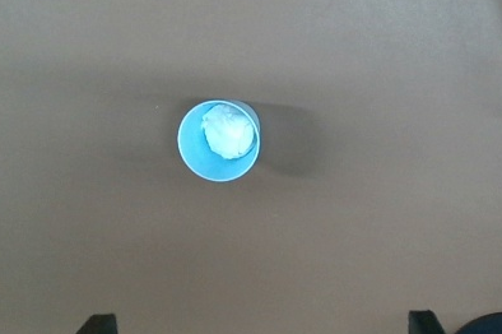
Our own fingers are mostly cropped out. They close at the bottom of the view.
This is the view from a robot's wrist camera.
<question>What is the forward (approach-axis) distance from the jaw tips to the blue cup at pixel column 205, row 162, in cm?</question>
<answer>33.2 cm more.</answer>
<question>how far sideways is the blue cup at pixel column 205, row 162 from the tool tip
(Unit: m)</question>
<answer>Looks like 0.078 m to the left.</answer>
